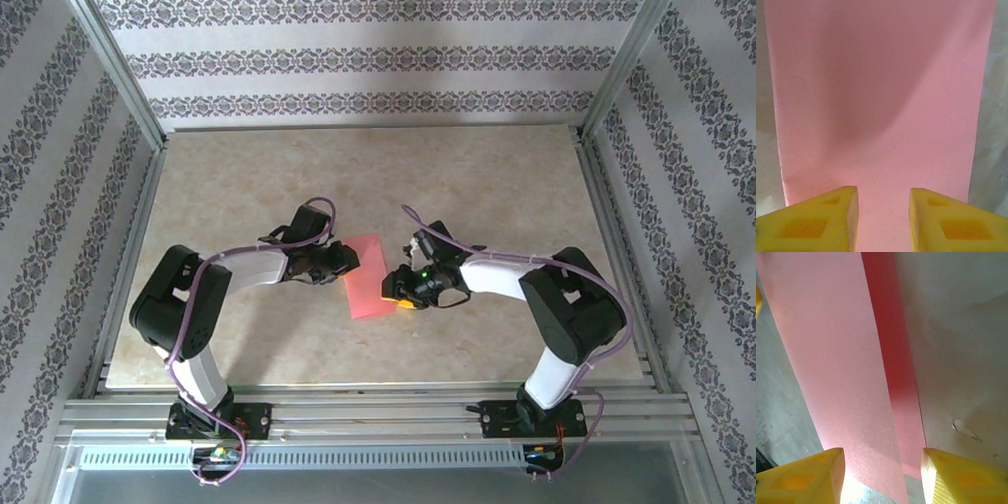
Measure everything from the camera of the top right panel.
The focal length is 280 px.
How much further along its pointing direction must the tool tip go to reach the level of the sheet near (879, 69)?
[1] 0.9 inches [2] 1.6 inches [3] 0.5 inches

2

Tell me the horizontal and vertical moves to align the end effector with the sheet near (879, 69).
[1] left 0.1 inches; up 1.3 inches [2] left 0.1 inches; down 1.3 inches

1

